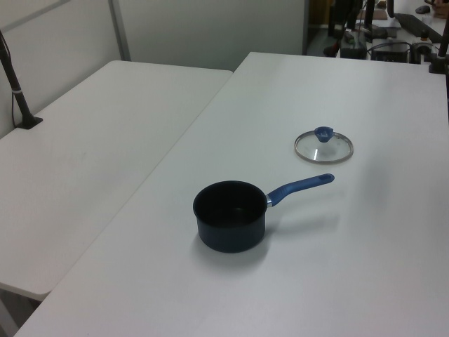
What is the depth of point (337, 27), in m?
1.018
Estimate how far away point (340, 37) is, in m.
1.034
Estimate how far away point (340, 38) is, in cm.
103.6
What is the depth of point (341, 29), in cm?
102.1
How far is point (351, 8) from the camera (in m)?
1.002
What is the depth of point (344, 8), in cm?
97.5
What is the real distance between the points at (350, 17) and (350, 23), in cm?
1.4
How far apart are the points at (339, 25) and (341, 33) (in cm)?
2.2
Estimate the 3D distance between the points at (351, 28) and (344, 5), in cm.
14.1
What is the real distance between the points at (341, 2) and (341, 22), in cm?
4.4
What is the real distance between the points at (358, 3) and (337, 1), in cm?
9.4
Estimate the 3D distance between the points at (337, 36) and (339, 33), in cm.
0.9
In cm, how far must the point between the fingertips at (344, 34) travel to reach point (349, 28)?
4.4
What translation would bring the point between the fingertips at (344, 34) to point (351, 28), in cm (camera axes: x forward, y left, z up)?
2.8, -2.6, 2.3
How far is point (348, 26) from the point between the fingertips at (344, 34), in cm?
4.5
